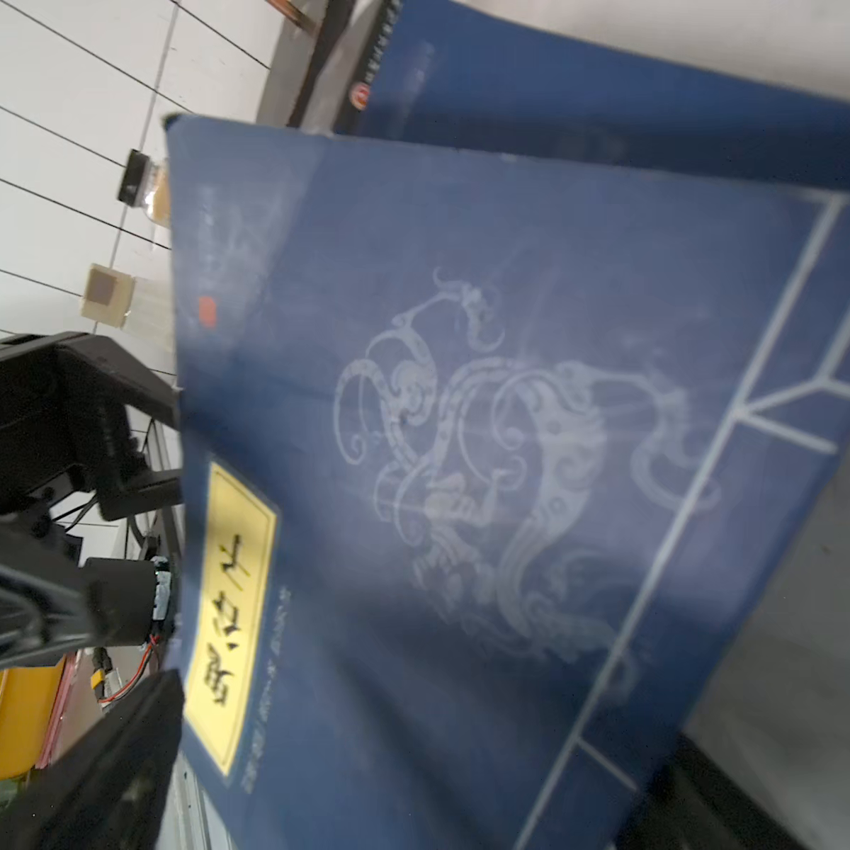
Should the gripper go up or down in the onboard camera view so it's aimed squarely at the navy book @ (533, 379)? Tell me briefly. The gripper should go up.
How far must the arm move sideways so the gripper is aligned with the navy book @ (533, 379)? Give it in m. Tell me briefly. Around 0.022 m to the right.
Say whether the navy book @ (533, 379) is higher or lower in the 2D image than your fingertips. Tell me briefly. In the 2D image, the navy book @ (533, 379) appears higher than the fingertips.
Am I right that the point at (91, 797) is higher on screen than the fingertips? No.
